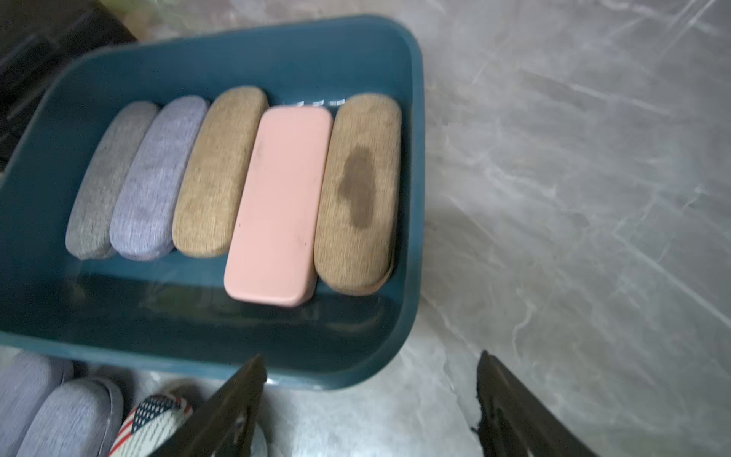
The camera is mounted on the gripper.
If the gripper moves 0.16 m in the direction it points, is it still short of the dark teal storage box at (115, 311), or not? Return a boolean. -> False
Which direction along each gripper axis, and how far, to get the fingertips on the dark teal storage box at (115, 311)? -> 9.2 in left, 3.3 in down, 4.6 in forward.
